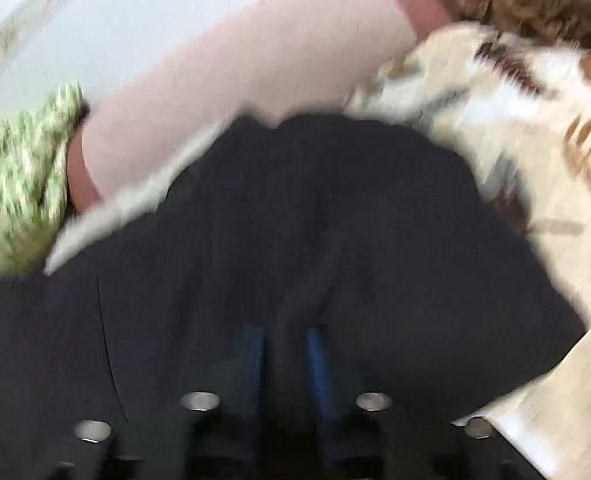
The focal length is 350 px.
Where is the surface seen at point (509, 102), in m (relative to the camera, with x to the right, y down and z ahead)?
(0.228, -0.145, 0.306)

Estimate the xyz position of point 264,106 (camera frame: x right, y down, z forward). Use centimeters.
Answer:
(-4.8, -21.5, 54.1)

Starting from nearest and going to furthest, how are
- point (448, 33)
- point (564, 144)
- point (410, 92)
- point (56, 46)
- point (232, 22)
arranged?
point (564, 144) → point (410, 92) → point (448, 33) → point (232, 22) → point (56, 46)

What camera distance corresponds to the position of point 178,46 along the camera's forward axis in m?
0.717

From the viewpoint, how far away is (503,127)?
258mm

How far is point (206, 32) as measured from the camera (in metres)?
0.586

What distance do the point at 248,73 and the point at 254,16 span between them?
0.125 metres

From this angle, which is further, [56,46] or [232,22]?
[56,46]

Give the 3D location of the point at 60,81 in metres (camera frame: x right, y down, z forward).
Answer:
(-0.595, -0.406, 0.690)

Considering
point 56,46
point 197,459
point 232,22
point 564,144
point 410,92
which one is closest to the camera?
point 197,459

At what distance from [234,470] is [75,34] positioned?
3.124ft

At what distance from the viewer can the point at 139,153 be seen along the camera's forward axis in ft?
1.831

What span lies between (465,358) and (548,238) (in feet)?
0.398

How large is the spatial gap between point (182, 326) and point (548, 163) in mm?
275

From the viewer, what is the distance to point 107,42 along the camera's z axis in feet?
2.197

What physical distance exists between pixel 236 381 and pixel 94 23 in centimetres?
91.0

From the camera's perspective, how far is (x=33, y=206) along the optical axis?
49.6cm

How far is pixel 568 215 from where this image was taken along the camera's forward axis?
0.184 metres

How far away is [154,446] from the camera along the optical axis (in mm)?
60

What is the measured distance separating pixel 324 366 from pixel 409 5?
2.040 ft

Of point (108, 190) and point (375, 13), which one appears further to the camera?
point (108, 190)

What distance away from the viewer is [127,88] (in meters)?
0.600

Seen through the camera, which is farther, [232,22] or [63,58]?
[63,58]
